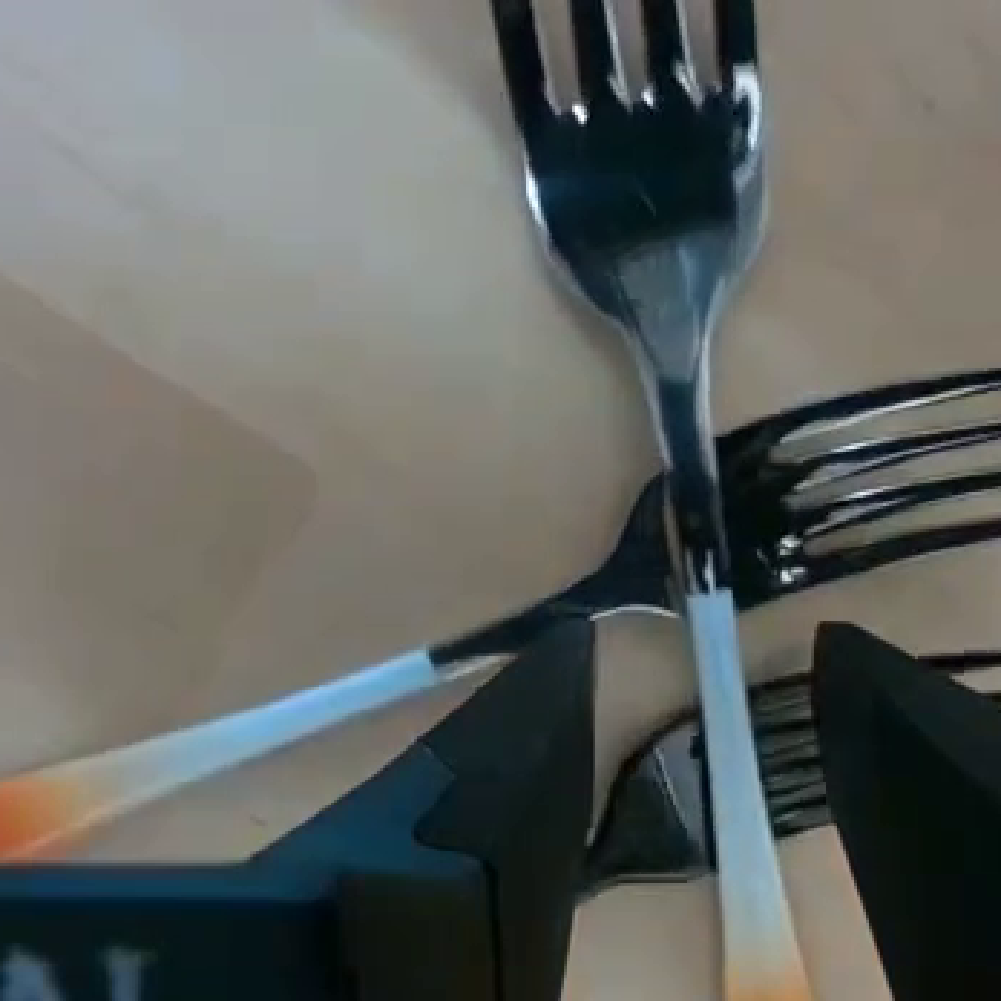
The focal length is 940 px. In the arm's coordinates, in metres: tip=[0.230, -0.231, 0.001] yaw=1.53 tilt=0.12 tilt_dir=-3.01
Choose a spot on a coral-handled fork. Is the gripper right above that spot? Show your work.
Coral-handled fork: pixel (703, 547)
Going straight down, the gripper lands at: (729, 663)
Error right in the picture: about -0.004 m
Error up in the picture: about 0.015 m
Picture right, in the arm's axes = (cos(yaw), sin(yaw)) = (cos(1.53), sin(1.53)) = (0.041, 0.999)
Picture up, in the arm's axes = (-sin(yaw), cos(yaw)) = (-0.999, 0.041)
Move = error right * picture right + error up * picture up = -0.004 * (0.041, 0.999) + 0.015 * (-0.999, 0.041) = (-0.015, -0.003) m
Goal = tip + move = (0.230, -0.231) + (-0.015, -0.003) = (0.215, -0.234) m
Distance to move = sqrt((-0.015)^2 + (-0.003)^2) = 0.015 m
Lined up (within 0.02 m)? 0.015 < 0.02, so yes
